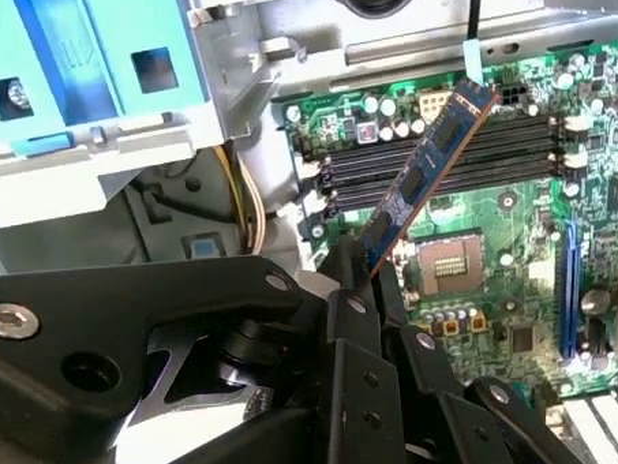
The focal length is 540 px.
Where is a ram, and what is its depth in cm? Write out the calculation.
Position in the image: (427, 168)
Edge pixels: (368, 253), (481, 86)
Size in pixels = √((481 - 368)² + (253 - 86)²) = 202 px
Physical size ≈ 5.3 cm
Distance = focal length · physical size / size in pixels = 540 · 5.3 / 202 = 14.2 cm
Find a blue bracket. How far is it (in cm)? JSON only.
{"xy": [67, 59], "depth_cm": 15.4}
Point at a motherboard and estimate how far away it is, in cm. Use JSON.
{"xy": [516, 236], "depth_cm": 34.2}
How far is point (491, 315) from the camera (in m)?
0.37
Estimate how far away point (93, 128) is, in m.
0.17
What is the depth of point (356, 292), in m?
0.13
